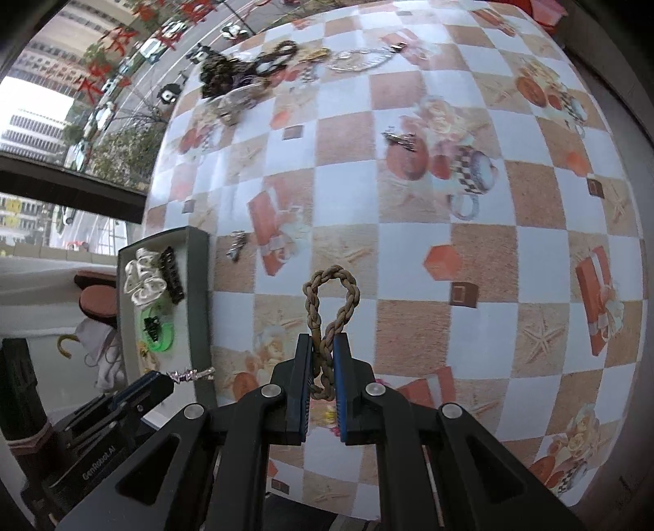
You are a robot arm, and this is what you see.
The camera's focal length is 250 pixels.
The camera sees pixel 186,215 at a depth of 32 centimetres.
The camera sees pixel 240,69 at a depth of 28 centimetres.
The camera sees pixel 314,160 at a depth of 25 centimetres.
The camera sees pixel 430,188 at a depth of 20 centimetres.
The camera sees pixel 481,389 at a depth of 17 centimetres.
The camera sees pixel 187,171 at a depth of 33 centimetres.
